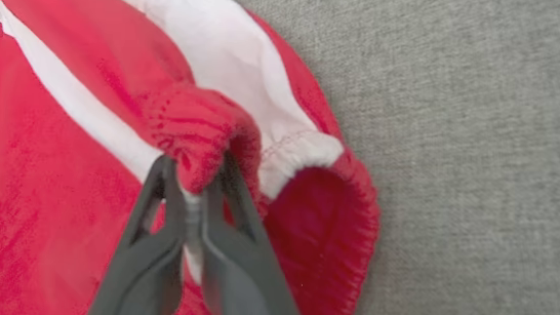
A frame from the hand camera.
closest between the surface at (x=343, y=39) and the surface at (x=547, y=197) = surface at (x=547, y=197)
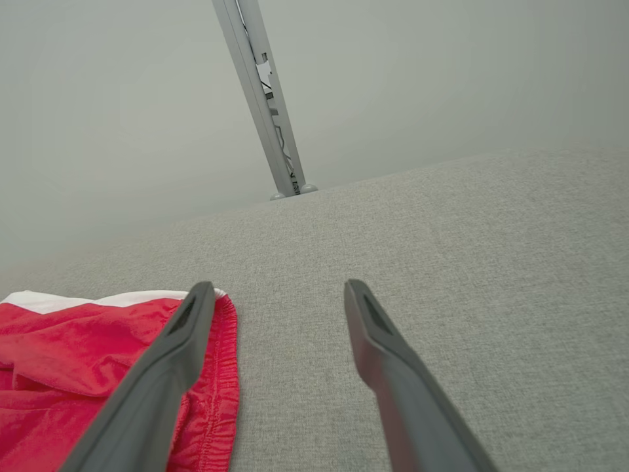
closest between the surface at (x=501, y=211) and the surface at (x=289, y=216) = surface at (x=501, y=211)
